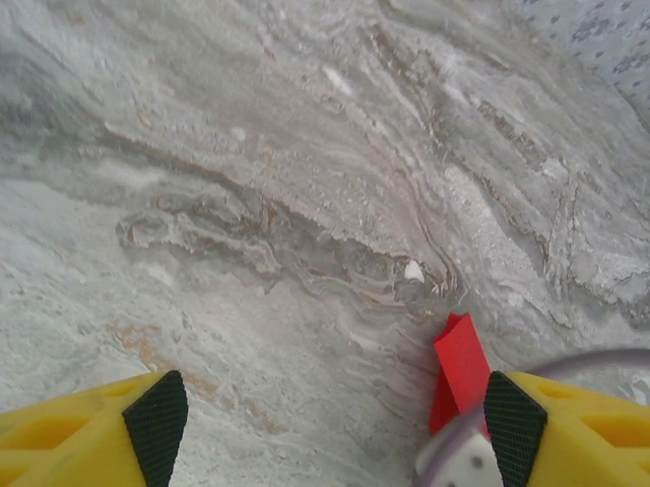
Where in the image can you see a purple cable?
(589,360)

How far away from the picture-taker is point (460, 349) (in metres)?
0.318

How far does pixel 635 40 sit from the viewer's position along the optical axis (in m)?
0.598

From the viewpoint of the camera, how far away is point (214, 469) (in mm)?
229

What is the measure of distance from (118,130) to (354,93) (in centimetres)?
20.1

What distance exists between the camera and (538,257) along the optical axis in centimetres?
43.8

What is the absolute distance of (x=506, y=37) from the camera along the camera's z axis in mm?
522

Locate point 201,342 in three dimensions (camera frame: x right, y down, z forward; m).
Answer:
(-0.078, 0.060, 0.242)

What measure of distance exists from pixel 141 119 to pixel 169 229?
0.076m

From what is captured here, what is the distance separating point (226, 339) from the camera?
250 mm

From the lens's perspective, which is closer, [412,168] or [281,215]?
[281,215]

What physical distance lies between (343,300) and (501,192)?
0.792 ft

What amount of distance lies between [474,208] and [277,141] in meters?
0.214

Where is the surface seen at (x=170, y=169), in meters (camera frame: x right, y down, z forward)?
(-0.104, -0.048, 0.258)

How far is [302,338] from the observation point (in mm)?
275

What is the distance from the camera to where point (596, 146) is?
1.893 feet

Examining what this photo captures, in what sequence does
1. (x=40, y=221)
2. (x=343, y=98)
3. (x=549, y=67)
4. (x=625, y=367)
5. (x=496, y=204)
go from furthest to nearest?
(x=549, y=67), (x=625, y=367), (x=496, y=204), (x=343, y=98), (x=40, y=221)

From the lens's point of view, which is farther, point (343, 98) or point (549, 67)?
point (549, 67)
